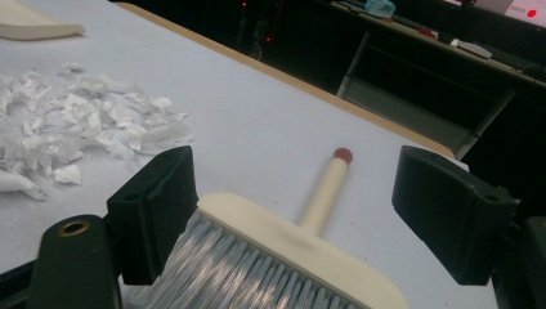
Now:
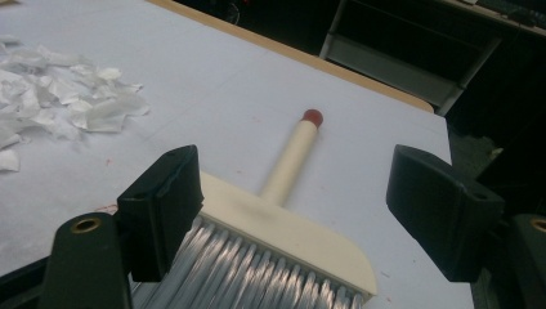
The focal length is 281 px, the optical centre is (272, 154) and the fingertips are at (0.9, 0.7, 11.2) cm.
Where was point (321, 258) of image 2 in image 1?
[359, 291]
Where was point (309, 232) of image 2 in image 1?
[347, 265]
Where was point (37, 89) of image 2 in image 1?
[101, 112]
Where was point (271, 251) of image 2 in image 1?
[312, 280]
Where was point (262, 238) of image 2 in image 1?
[303, 267]
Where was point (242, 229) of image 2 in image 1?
[284, 256]
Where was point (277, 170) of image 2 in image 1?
[312, 202]
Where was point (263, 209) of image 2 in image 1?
[302, 238]
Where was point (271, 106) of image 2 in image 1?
[303, 142]
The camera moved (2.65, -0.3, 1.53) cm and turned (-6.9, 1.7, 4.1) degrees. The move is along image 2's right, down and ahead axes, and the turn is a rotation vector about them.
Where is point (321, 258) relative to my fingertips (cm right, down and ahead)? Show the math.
In image 1: (359, 291)
Lens distortion: small
Corrected for the turn = (359, 291) rotated by (6.9, -1.7, -4.1) degrees = (354, 245)
Disparity in x = 354 − 321 = 33 px
Pixels from centre = 354 − 272 = 82 px
Depth = (focal length × move right − pixels from centre × move ahead) / disparity = (281 × 2.65 − 82 × 1.53) / 33 = (744.65 − 125.46) / 33 = 619.19 / 33 = 18.8 cm
Right of the camera = (x − centre x) × depth / focal length = (321 − 272) × 18.8 / 281 = 3.3 cm
Down from the camera = (y − centre y) × depth / focal length = (258 − 154) × 18.8 / 281 = 7.0 cm
From the fingertips = (right, down, depth) − fingertips = (3.3, 7.0, 18.8) − (0.9, 0.7, 11.2) = (2.4, 6.3, 7.6) cm
Would closing now pinch that exact spot? no
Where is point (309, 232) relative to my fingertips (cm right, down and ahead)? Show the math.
In image 1: (347, 265)
Lens distortion: small
Corrected for the turn = (347, 265) rotated by (6.9, -1.7, -4.1) degrees = (342, 222)
Disparity in x = 342 − 309 = 33 px
Pixels from centre = 342 − 272 = 70 px
Depth = (focal length × move right − pixels from centre × move ahead) / disparity = (281 × 2.65 − 70 × 1.53) / 33 = (744.65 − 107.1) / 33 = 637.55 / 33 = 19.3 cm
Right of the camera = (x − centre x) × depth / focal length = (309 − 272) × 19.3 / 281 = 2.5 cm
Down from the camera = (y − centre y) × depth / focal length = (232 − 154) × 19.3 / 281 = 5.4 cm
From the fingertips = (right, down, depth) − fingertips = (2.5, 5.4, 19.3) − (0.9, 0.7, 11.2) = (1.6, 4.7, 8.1) cm
Would closing now pinch that exact spot? no
